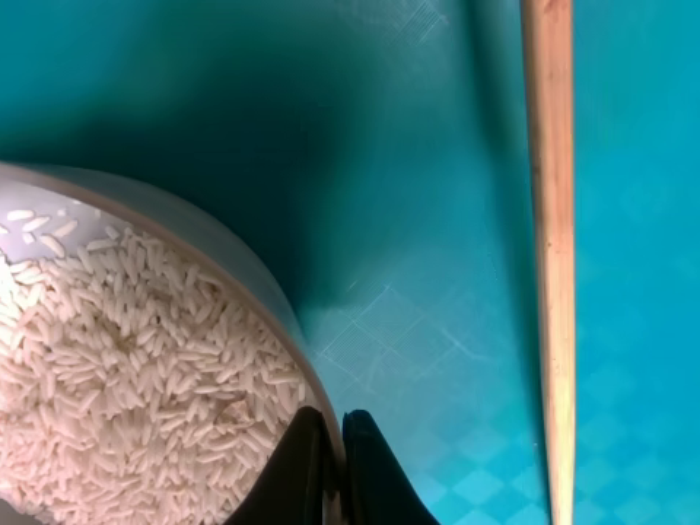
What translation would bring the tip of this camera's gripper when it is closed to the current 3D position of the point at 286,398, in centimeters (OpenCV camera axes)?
(-1.1, -0.2, 1.7)

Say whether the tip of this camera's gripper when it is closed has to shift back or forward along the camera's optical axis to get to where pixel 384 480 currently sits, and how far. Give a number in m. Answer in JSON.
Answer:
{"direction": "back", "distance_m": 0.031}

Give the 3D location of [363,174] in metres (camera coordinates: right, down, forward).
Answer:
(0.003, -0.020, 0.106)

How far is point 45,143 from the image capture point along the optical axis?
0.325 feet

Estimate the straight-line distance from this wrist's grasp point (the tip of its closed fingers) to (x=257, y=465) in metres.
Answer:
0.032

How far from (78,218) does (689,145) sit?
0.452 feet

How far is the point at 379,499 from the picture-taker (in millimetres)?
60

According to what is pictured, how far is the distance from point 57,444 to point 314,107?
102 mm

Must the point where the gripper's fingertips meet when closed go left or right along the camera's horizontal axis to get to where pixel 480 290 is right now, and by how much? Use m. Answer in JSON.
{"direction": "right", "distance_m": 0.036}

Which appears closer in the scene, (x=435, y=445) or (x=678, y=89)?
(x=678, y=89)

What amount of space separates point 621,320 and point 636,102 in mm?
55

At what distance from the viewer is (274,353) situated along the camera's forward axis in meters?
0.110

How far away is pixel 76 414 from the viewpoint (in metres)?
0.112

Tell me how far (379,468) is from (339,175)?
0.063 metres

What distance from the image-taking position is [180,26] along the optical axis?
9.2 centimetres

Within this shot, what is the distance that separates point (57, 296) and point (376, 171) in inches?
3.07

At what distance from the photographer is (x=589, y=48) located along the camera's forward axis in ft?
0.326

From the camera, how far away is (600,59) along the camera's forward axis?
0.329ft

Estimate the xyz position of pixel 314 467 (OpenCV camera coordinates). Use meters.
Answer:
(-0.005, 0.030, 0.069)

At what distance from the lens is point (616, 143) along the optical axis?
10.7cm

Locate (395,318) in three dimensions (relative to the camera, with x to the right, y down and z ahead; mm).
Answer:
(12, 14, 121)

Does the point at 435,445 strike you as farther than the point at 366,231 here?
Yes

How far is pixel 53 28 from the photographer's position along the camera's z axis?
9.1cm

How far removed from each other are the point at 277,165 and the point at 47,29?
0.170 feet
